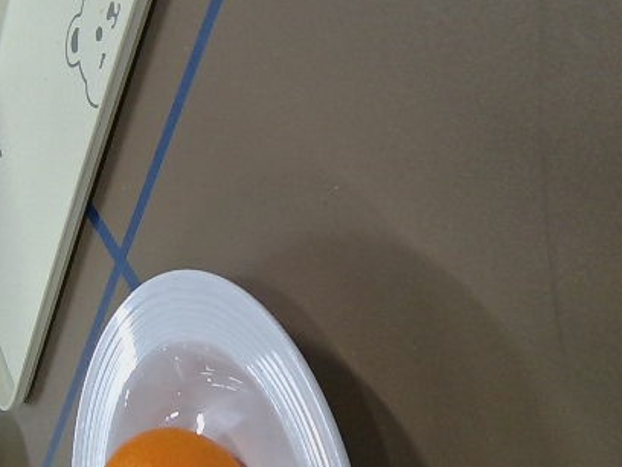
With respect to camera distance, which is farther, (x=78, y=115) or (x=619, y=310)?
(x=78, y=115)

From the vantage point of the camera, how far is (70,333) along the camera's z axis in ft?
1.53

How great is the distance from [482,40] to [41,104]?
15.21 inches

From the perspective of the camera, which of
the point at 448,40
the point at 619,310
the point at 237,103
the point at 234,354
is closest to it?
the point at 619,310

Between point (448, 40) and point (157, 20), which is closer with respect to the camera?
point (448, 40)

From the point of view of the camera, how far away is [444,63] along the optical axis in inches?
9.67

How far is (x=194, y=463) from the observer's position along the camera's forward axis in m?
0.28

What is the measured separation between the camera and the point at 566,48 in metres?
0.21

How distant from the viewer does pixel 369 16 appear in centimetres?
27.4

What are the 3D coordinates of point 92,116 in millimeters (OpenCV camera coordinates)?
(-142, -76, 454)

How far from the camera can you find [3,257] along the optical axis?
22.46 inches

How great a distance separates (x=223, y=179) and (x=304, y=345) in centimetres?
9.8

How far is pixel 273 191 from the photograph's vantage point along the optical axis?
0.31 m

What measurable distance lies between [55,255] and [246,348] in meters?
0.24

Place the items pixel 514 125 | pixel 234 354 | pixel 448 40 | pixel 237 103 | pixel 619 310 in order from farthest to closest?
pixel 237 103
pixel 234 354
pixel 448 40
pixel 514 125
pixel 619 310

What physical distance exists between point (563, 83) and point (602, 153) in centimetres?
2.5

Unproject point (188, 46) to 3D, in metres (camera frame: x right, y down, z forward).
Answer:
(-0.065, -0.098, 0.373)

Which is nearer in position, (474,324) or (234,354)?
(474,324)

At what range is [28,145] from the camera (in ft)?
1.77

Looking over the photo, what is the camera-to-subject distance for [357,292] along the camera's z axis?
26.7 cm

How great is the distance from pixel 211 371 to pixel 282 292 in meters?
0.05

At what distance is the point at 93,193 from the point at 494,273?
0.30 metres

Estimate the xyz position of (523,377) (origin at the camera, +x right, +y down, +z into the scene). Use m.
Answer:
(0.064, 0.043, 0.214)
